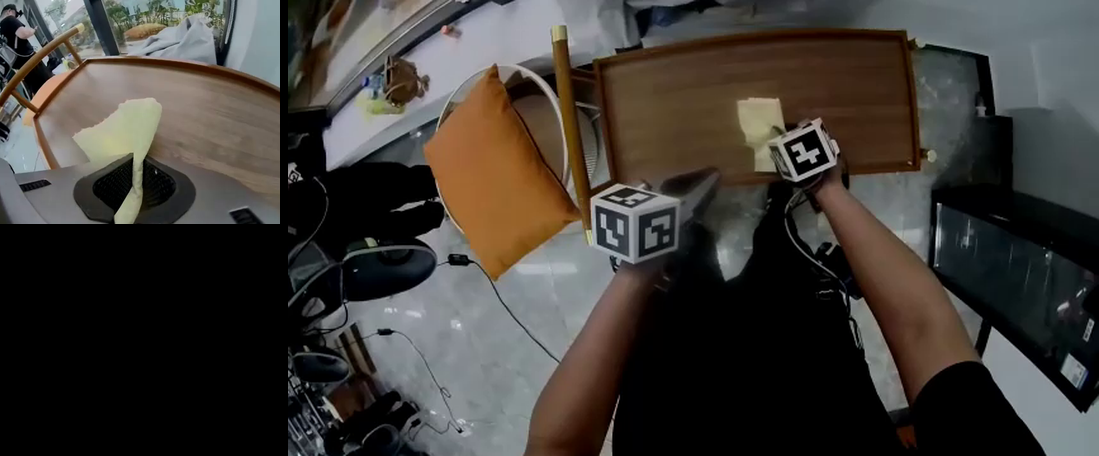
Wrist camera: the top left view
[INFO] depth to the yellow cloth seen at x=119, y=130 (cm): 12.5
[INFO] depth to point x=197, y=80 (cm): 15.2
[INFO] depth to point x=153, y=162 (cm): 8.8
